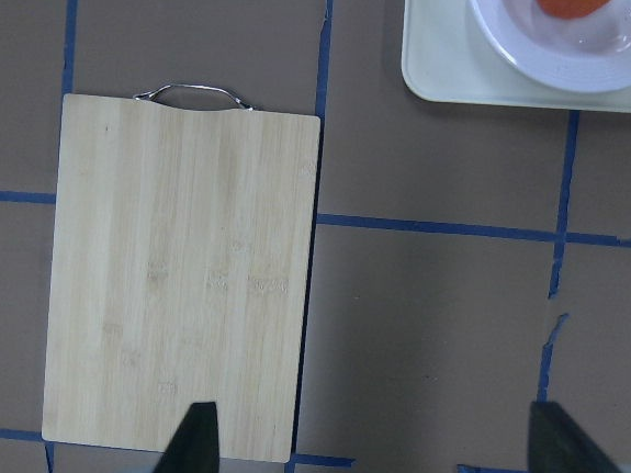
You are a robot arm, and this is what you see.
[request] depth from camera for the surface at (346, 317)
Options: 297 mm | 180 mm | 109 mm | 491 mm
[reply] 491 mm
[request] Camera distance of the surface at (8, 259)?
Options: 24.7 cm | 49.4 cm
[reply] 49.4 cm
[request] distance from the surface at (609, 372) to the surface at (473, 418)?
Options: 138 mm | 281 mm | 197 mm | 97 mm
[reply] 138 mm
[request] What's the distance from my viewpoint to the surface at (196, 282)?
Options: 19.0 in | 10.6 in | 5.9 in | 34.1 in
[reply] 19.0 in
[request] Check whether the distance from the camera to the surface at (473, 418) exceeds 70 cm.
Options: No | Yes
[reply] No
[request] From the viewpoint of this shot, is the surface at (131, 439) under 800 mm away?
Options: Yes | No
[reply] Yes
